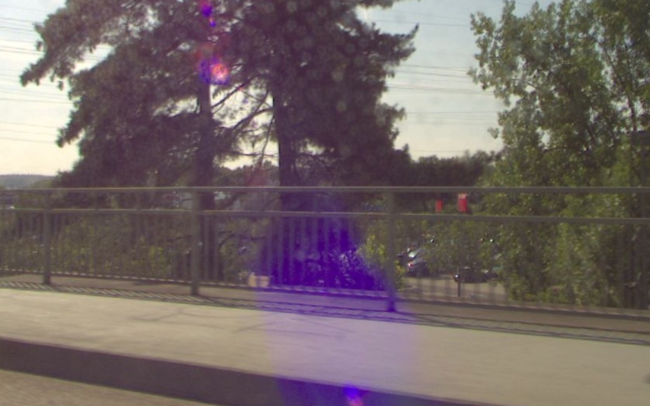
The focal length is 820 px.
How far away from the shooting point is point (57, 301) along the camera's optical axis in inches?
352

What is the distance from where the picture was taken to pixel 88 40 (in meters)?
16.2

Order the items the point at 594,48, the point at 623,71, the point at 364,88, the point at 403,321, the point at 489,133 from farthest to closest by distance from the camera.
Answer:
the point at 594,48, the point at 623,71, the point at 489,133, the point at 364,88, the point at 403,321

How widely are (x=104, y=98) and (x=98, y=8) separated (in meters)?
3.52

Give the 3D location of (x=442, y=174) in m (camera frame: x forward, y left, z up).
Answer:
(17.30, -2.42, 0.58)

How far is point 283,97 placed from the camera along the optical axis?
17.0m

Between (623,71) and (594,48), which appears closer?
(623,71)

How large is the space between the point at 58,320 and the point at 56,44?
30.6 feet

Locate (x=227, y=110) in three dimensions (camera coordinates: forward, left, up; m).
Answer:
(20.85, 2.52, 2.28)

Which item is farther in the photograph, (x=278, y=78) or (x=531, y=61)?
(x=531, y=61)

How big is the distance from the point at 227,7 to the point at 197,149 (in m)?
4.94

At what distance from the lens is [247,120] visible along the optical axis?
2061cm

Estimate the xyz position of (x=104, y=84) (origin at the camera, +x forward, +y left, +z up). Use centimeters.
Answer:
(1377, 378, 194)

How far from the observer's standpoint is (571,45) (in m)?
41.3

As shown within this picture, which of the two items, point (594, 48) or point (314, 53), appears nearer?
point (314, 53)

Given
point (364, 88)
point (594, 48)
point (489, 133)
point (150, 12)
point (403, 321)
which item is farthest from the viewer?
point (594, 48)

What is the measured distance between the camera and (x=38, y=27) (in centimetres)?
1593

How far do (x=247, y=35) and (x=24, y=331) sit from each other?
40.9 feet

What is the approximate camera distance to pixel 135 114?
1567 cm

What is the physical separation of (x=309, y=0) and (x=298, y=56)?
3480mm

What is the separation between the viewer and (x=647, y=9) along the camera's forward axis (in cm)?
3773

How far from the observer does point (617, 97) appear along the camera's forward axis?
44.9 m

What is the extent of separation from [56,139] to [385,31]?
719cm
